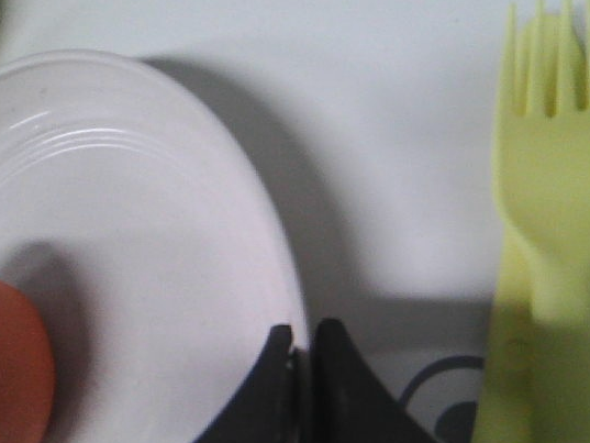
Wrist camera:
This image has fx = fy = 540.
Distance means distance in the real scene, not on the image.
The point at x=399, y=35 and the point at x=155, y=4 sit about 90 mm from each other.
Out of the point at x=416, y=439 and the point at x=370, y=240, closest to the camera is the point at x=416, y=439.
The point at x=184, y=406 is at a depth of 146 mm.
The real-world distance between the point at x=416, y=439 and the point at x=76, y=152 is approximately 139 mm.
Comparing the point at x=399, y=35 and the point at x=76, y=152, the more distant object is the point at x=76, y=152.
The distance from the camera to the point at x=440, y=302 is 122 mm.
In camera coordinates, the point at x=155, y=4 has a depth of 185 mm.
